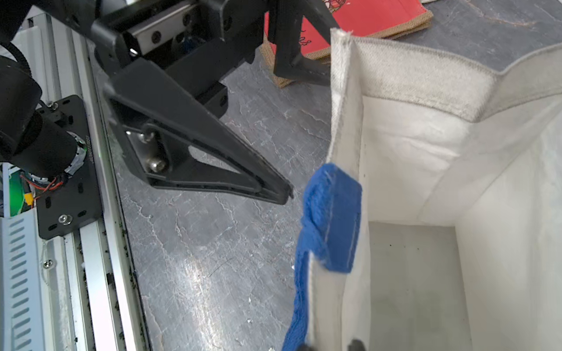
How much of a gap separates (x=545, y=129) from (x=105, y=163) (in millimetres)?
489

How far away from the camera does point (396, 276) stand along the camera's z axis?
11.45 inches

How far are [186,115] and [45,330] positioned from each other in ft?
1.169

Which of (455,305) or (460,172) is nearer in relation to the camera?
(460,172)

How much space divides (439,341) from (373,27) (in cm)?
39.9

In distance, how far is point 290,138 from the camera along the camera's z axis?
0.406 m

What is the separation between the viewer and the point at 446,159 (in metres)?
0.192

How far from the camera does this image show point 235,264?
346 mm

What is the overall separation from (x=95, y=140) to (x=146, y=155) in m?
0.365

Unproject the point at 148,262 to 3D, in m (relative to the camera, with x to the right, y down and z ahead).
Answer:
(-0.152, 0.097, 0.373)

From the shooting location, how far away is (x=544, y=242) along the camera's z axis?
166 mm

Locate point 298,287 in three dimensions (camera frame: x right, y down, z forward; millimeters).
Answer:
(7, 36, 99)

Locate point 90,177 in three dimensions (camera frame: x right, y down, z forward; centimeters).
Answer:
(-24.2, 0.5, 42.8)

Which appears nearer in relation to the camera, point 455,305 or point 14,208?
point 455,305

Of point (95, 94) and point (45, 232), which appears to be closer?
point (45, 232)

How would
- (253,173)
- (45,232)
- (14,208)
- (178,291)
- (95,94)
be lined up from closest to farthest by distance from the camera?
(253,173) → (178,291) → (45,232) → (14,208) → (95,94)

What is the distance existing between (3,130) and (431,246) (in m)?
0.443

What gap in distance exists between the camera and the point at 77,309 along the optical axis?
0.360 m

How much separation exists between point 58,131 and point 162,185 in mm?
330

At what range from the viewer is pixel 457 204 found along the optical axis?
0.257 metres

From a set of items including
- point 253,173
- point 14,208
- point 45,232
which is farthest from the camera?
point 14,208

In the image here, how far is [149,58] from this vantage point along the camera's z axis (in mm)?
152

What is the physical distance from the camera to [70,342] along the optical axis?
1.125 feet
